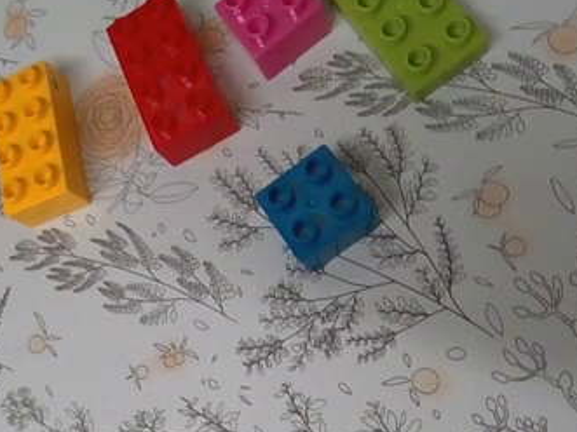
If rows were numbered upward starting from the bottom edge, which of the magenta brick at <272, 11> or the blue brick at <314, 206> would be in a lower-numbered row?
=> the blue brick
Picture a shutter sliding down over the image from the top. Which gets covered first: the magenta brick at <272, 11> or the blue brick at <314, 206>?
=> the magenta brick
